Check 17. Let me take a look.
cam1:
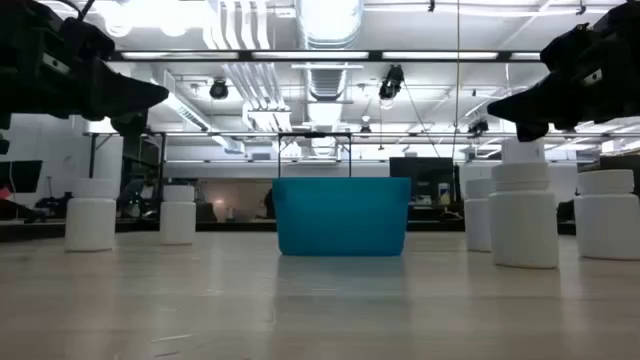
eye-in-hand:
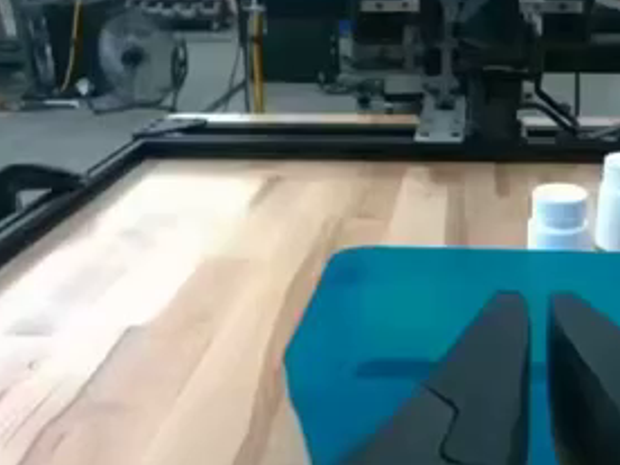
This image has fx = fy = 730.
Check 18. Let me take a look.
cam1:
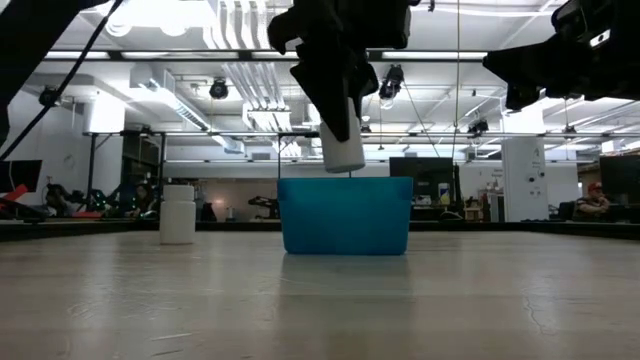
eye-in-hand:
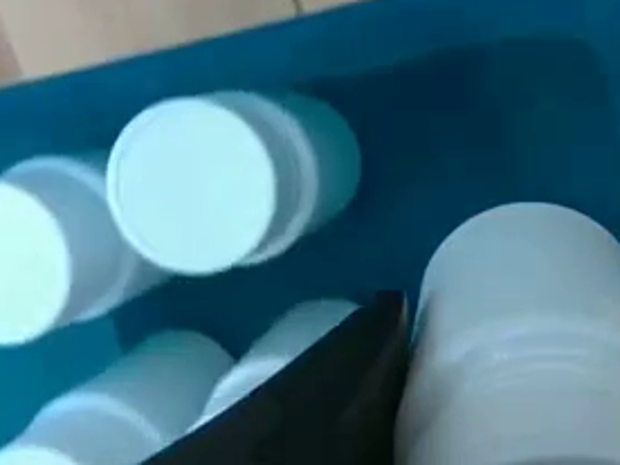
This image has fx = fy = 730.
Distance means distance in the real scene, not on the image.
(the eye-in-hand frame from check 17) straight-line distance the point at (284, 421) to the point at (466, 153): 455 millimetres
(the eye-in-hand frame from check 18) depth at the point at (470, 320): 89 millimetres
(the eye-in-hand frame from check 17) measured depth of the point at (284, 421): 408 millimetres
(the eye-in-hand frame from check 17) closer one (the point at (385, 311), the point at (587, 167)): the point at (385, 311)
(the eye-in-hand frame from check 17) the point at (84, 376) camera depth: 466 millimetres
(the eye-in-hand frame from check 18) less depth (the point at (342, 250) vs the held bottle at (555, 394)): the held bottle at (555, 394)
